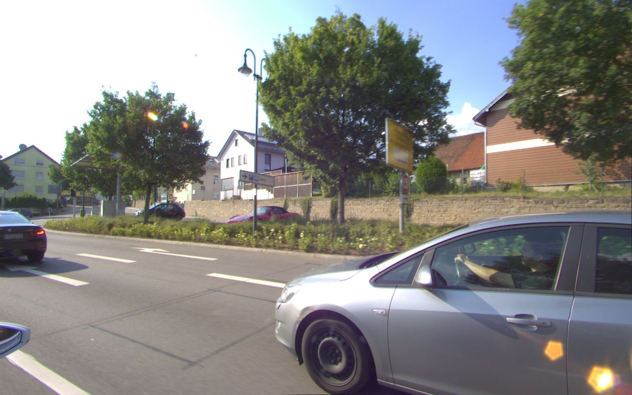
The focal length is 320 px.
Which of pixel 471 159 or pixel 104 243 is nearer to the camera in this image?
pixel 104 243

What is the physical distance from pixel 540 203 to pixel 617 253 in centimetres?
1622

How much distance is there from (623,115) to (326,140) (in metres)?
7.70

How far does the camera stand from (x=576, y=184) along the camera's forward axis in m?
17.1

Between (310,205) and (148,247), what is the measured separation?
659 inches

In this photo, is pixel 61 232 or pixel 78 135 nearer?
pixel 61 232

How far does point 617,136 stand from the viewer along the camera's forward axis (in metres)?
7.86

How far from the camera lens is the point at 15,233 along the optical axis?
7.71m

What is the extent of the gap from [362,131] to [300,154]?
3533mm

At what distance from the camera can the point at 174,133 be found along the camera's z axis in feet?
55.0

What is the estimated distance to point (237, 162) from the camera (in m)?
47.7

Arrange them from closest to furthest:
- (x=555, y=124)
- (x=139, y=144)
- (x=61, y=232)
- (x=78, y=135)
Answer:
(x=555, y=124) < (x=139, y=144) < (x=61, y=232) < (x=78, y=135)

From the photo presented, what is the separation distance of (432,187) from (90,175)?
998 inches

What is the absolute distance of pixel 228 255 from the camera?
1013 cm

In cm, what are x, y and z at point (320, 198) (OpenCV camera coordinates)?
(39, -40, 2851)

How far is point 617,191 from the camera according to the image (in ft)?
48.5

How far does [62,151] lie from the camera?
2320 centimetres

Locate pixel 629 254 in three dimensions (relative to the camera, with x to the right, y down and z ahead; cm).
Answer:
(173, 27, 178)

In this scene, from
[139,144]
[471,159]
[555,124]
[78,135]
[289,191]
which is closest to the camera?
[555,124]

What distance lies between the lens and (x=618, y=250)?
6.04ft

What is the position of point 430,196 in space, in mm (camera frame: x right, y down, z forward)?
(7418, -440, 21114)

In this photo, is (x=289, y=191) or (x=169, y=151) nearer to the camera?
(x=169, y=151)

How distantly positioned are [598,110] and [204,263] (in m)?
10.8
